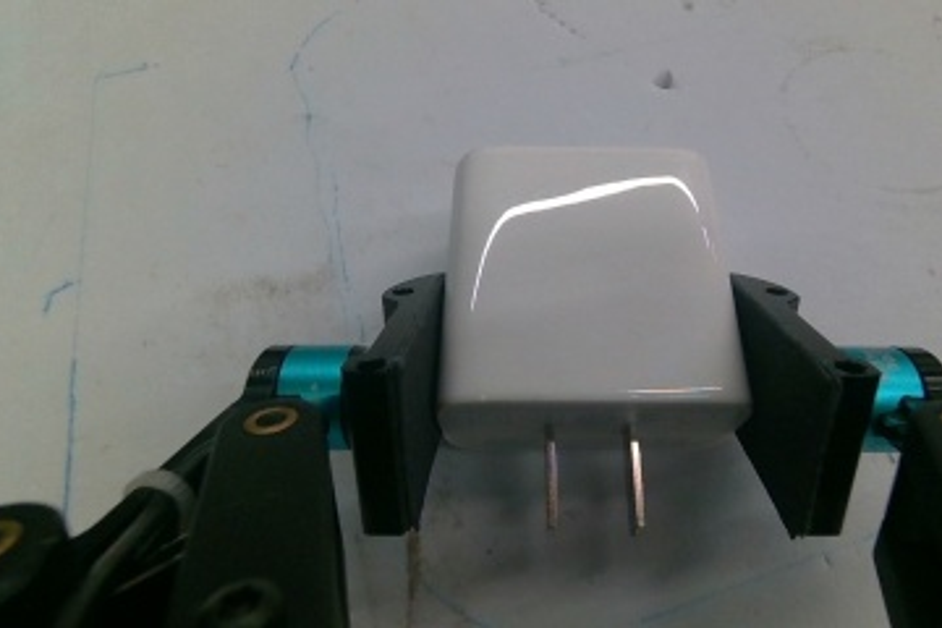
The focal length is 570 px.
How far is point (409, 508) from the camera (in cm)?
7.4
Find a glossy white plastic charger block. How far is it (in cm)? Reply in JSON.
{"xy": [592, 346], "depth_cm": 8.3}
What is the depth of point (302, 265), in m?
0.123
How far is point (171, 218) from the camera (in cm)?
13.0
